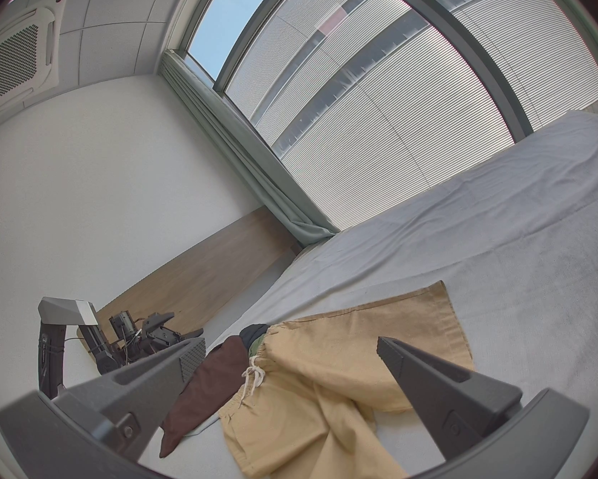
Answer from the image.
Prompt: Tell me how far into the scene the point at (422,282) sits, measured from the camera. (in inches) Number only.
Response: 13.9

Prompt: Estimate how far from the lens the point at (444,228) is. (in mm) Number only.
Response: 462

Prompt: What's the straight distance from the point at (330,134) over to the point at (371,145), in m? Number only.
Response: 0.259

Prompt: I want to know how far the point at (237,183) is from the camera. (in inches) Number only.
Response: 55.2

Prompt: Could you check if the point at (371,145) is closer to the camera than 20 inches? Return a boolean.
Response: False

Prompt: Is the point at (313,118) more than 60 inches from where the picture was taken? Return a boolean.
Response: False

